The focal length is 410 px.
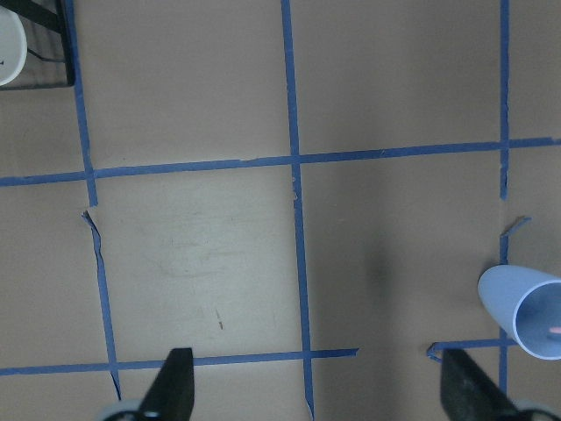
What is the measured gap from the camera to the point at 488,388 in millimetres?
116

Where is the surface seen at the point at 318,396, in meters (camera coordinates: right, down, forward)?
(0.044, 0.238, 0.515)

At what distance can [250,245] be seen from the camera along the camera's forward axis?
489 millimetres

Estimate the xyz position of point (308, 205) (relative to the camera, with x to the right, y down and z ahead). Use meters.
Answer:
(0.029, -0.005, 0.482)

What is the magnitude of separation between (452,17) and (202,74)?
0.942ft

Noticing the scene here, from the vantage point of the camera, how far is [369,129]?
46.9 cm

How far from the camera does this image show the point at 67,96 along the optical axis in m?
0.47

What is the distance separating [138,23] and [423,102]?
335mm

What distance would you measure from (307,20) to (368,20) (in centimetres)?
6.9

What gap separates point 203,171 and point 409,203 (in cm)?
24.6

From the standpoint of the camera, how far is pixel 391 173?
0.48 metres

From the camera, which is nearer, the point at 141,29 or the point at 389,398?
the point at 141,29

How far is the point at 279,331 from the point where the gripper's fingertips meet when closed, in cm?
35.6

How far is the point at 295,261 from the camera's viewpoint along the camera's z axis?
1.613 feet

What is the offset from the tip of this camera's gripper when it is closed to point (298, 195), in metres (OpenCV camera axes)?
(0.005, -0.076, 0.320)

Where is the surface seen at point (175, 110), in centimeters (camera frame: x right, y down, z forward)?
(-12.5, -11.5, 46.8)

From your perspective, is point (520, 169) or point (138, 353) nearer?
point (520, 169)

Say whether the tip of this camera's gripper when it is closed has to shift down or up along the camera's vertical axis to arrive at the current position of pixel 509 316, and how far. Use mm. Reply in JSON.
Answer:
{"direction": "down", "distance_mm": 49}

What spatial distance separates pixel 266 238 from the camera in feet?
1.60

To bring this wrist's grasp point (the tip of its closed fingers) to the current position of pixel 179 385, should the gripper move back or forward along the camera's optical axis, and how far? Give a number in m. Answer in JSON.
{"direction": "back", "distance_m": 0.035}

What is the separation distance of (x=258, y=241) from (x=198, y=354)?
0.16m

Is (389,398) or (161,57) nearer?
(161,57)

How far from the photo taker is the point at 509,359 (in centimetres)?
50.5

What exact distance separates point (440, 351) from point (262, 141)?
1.112 feet

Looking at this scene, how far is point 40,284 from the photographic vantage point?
0.50 m
